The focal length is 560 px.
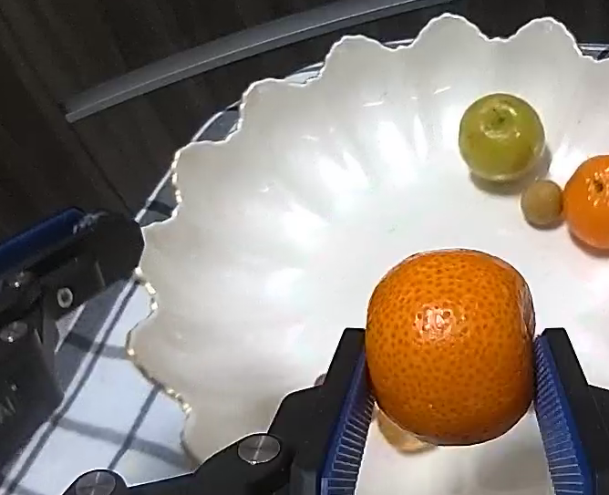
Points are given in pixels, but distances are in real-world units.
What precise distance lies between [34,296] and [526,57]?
0.28m

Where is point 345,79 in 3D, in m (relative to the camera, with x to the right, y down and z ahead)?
(0.023, -0.102, 0.334)

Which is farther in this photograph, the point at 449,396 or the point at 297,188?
the point at 297,188

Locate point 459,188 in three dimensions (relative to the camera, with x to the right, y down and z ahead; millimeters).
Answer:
(88, -34, 311)

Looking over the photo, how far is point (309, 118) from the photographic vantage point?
0.34m

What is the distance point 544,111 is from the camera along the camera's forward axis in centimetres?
29.2

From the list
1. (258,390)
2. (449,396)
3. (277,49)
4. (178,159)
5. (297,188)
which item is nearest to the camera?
(449,396)

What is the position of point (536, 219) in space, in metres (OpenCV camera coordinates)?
(0.116, -0.013, 0.266)

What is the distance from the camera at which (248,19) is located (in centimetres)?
66.0

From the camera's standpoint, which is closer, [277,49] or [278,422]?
[278,422]

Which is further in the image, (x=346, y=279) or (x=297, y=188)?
(x=297, y=188)

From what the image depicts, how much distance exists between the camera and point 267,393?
258 millimetres

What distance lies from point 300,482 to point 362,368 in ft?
0.11

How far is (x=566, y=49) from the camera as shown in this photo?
273mm

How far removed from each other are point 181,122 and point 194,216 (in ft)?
1.68

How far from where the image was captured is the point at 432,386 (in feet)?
0.34

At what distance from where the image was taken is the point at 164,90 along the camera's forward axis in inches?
29.12

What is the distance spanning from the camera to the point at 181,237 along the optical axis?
296 mm

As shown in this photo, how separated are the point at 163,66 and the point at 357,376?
0.69 metres

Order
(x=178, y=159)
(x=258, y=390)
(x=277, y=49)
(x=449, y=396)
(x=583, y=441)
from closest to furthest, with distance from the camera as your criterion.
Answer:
1. (x=583, y=441)
2. (x=449, y=396)
3. (x=258, y=390)
4. (x=178, y=159)
5. (x=277, y=49)

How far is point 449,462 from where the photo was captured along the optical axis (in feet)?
0.69

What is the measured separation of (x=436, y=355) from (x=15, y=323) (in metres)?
0.09

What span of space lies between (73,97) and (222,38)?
248mm
